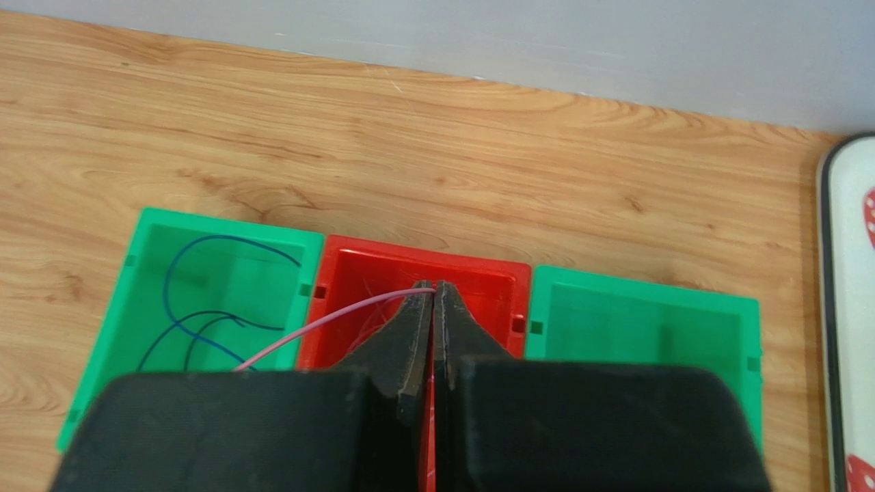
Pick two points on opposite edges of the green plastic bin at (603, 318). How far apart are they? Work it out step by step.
True span ≈ 12.0 cm
Edges: (527, 337), (761, 374)
Span in pixels = √((761 - 527)² + (374 - 337)²) = 237 px
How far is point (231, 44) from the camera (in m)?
0.400
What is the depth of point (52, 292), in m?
0.346
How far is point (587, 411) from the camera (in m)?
0.032
